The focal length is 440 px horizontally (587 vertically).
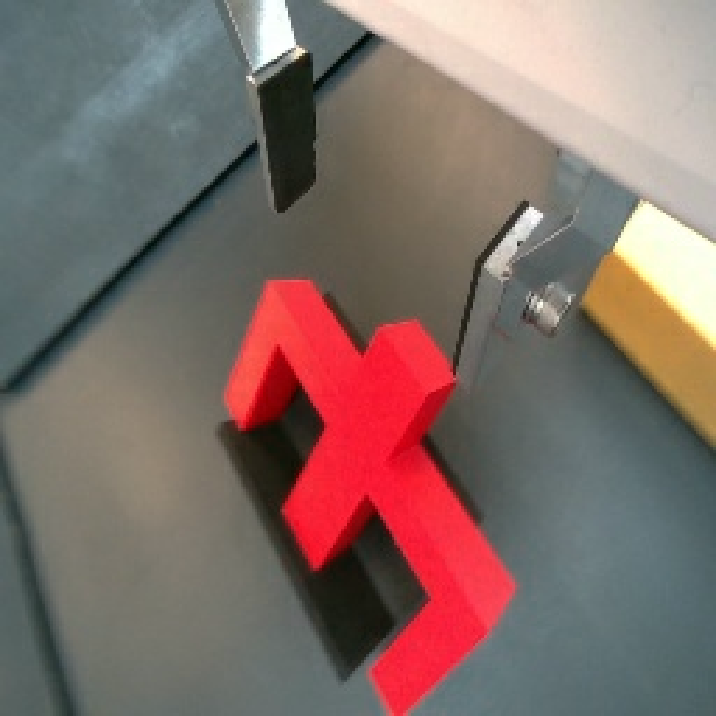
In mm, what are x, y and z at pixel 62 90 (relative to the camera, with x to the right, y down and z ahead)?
(-197, -137, 297)

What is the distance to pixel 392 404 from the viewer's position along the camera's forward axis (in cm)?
18.1

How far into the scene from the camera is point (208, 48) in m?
0.32

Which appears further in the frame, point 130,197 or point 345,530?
point 130,197

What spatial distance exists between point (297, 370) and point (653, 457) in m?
0.20

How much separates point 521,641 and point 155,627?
0.683ft

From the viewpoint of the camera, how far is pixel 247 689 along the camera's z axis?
24.0cm

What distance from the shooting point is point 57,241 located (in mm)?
310

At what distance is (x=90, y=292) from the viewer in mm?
322

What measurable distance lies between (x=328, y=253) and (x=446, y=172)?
9.4 centimetres

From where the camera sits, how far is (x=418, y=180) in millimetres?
311

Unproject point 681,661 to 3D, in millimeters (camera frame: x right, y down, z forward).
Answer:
(160, 110, 210)

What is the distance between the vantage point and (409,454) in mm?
200

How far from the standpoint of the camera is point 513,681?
22.0 centimetres

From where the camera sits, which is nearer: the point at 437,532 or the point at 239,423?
the point at 437,532

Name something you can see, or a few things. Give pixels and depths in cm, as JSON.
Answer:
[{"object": "fixture", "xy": [367, 434], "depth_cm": 19.1}]

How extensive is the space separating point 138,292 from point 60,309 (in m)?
0.06

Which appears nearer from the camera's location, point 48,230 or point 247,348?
point 247,348
